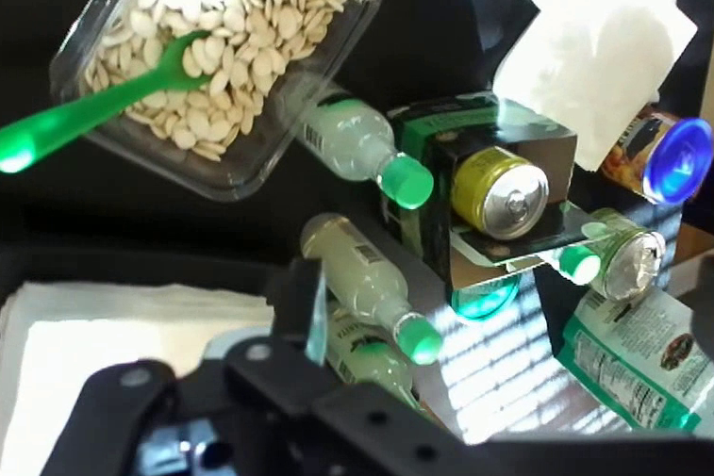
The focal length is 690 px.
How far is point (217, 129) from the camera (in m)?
0.45
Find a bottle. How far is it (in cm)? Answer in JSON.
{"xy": [364, 280], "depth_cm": 49.3}
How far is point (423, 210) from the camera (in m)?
0.52
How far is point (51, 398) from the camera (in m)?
0.42
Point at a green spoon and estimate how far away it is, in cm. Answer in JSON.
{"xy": [24, 140], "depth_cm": 34.7}
